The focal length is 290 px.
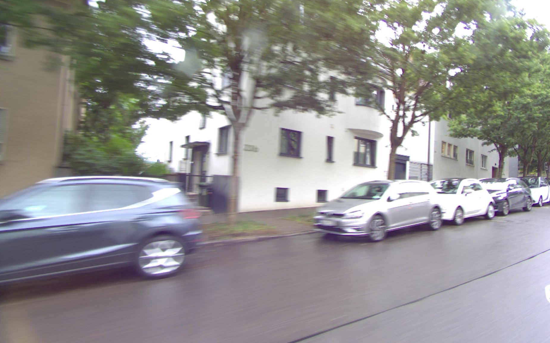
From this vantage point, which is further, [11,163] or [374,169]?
[374,169]

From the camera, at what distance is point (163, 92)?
807 centimetres

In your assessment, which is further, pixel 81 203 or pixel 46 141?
pixel 46 141

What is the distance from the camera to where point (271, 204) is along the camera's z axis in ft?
42.3

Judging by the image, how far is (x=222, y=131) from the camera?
14.6 meters

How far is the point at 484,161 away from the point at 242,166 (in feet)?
91.5

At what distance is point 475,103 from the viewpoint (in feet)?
43.3

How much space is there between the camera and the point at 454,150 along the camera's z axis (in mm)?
24103

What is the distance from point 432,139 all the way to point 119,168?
20059mm

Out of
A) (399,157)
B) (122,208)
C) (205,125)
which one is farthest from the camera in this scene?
(399,157)

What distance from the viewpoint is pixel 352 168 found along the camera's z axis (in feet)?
51.9

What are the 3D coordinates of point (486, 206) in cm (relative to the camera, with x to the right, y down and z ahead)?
(771, 123, 1078)

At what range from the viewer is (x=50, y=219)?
3825 millimetres

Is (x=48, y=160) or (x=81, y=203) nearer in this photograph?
(x=81, y=203)

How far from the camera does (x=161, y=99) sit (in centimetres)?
822

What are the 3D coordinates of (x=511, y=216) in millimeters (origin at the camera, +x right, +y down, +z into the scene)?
(8611, 1559, 10754)

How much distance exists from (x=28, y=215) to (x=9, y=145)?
6.88 m

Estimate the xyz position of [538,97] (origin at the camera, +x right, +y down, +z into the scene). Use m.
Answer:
(14.57, -3.94, 16.34)

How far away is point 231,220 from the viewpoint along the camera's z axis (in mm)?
8375

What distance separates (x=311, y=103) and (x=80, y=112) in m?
14.9

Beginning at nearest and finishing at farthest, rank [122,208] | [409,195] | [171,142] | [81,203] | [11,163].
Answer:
[81,203] → [122,208] → [409,195] → [11,163] → [171,142]

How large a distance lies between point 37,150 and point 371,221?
387 inches

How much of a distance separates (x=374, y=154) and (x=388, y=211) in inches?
400
